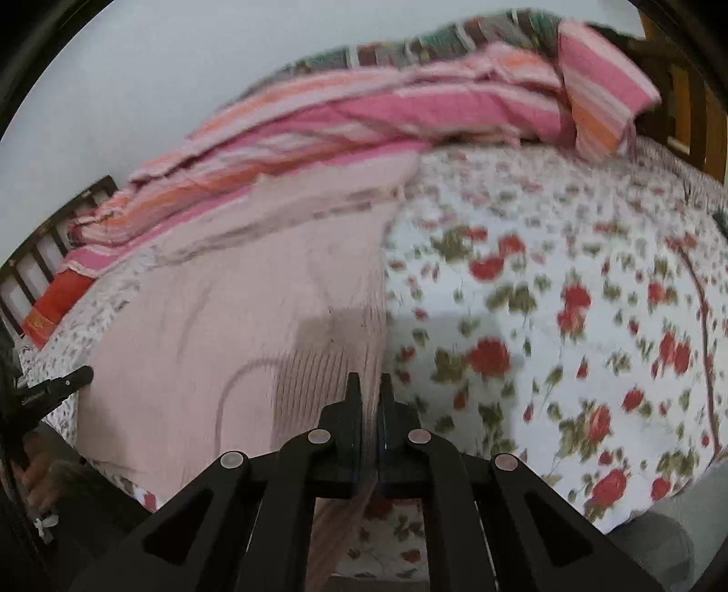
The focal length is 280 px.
Out of pixel (x=488, y=143) and pixel (x=554, y=155), which is closer in? pixel (x=554, y=155)
How far does pixel (x=201, y=423) lie from the point of view of this shot? 0.134 m
Can you see whether pixel (x=192, y=378) or pixel (x=249, y=310) is farther from the camera? pixel (x=249, y=310)
Along the viewing direction, how far away is pixel (x=518, y=262)? 0.149 m
